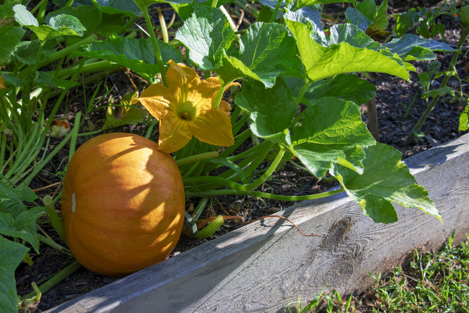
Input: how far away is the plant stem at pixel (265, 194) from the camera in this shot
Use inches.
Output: 45.2
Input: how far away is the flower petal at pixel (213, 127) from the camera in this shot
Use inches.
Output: 41.0
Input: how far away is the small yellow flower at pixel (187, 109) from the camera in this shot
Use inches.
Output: 41.9
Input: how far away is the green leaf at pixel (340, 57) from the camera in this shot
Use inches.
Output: 37.3
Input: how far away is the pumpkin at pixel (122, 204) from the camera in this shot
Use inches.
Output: 39.2
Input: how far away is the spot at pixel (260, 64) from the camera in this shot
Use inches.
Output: 39.8
